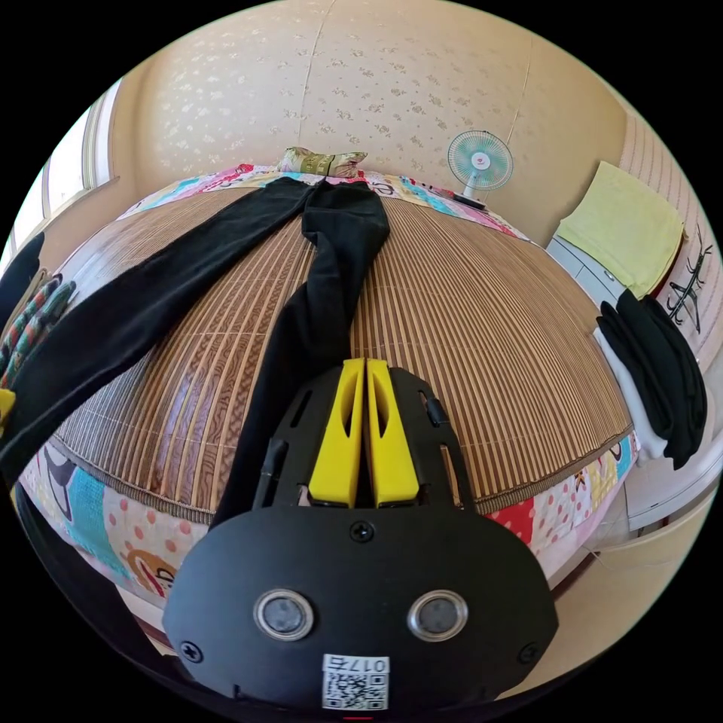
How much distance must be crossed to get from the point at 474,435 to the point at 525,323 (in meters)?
0.272

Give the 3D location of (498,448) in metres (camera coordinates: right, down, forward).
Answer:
(0.128, 0.075, 0.168)

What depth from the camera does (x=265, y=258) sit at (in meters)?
0.295

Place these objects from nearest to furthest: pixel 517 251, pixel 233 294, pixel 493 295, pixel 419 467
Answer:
pixel 419 467
pixel 233 294
pixel 493 295
pixel 517 251

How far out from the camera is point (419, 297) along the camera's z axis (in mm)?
283

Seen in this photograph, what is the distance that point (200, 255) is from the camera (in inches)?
10.95

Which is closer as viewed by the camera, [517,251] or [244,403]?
[244,403]

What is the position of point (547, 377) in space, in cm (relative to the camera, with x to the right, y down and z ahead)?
(26.9, 1.2, 23.9)

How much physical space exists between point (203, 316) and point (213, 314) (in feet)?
0.043

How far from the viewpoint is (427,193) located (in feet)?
3.150

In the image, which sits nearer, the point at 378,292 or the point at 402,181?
the point at 378,292

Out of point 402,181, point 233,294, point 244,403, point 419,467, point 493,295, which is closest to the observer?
point 419,467

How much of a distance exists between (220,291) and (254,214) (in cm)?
34.7

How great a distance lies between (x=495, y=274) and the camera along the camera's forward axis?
0.399 meters

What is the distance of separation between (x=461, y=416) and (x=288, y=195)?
2.557 feet

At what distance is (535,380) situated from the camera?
0.231 m

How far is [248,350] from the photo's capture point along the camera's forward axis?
18.9cm

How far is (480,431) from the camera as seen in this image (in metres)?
0.176

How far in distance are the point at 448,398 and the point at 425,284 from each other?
0.201 meters

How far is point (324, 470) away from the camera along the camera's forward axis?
0.212 ft

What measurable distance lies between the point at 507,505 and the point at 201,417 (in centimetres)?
27.2

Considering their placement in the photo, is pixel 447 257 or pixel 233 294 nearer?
pixel 233 294

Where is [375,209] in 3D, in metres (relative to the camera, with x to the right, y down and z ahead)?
(0.038, -0.461, 0.513)
